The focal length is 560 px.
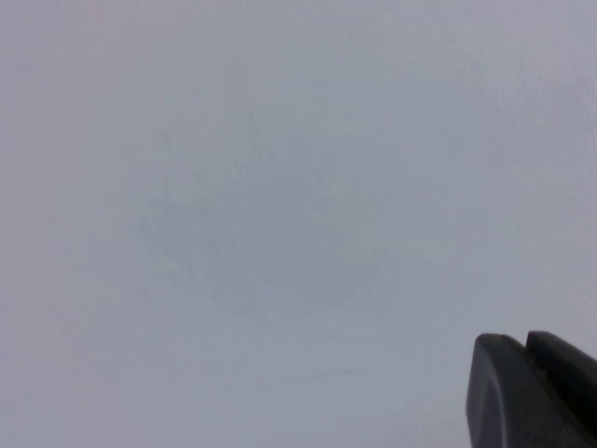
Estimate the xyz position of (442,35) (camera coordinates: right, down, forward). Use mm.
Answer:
(77, -102, 295)

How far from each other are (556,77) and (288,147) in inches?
5.70

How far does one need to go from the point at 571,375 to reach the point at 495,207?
0.232 metres

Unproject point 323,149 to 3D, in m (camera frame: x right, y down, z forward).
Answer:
(0.015, -0.045, 0.307)

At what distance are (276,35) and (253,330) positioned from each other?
16.4 cm

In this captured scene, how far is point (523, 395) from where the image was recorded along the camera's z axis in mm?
85

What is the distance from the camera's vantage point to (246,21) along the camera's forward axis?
0.969 feet

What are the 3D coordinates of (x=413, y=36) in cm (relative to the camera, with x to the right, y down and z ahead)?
(6.2, -10.1, 29.5)

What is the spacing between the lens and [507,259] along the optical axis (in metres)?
0.318

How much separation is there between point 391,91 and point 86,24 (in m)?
0.164

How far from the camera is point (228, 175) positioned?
311 mm

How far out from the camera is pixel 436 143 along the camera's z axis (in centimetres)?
30.5

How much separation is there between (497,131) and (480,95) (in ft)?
0.069

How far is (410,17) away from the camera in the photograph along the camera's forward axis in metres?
0.294

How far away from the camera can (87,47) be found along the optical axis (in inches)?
11.81

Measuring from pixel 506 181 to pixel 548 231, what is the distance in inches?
1.48

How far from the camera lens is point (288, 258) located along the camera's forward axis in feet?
1.048

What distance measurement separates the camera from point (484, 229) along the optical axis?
1.032 feet
